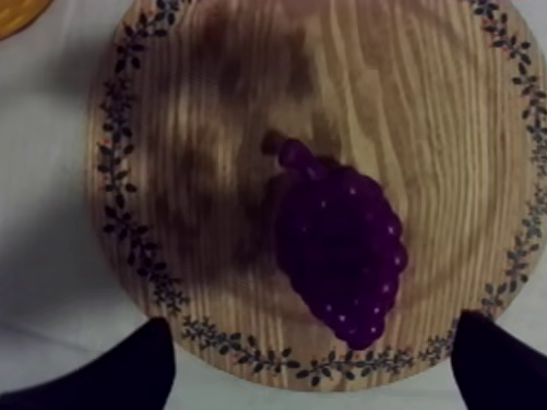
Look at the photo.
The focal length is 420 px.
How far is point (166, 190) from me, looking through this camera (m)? 0.269 m
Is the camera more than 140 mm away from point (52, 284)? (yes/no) yes
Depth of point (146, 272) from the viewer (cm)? 27.7 cm
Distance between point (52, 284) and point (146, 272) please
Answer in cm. 7.9 cm
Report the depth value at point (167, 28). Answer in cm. 25.2 cm
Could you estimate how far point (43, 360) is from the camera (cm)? 29.2 cm
